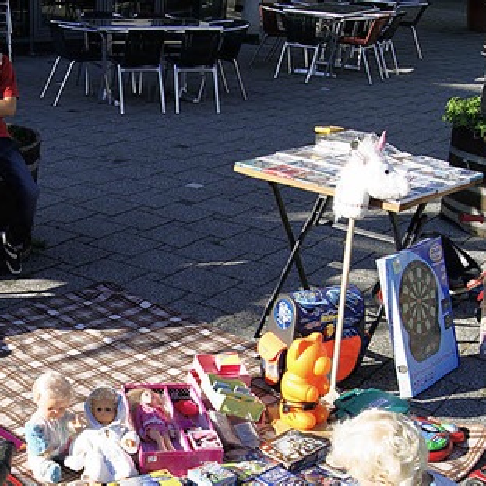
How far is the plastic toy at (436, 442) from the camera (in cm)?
352.1
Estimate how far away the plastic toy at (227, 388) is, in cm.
367.8
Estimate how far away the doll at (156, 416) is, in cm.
345.3
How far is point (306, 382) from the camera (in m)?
3.678
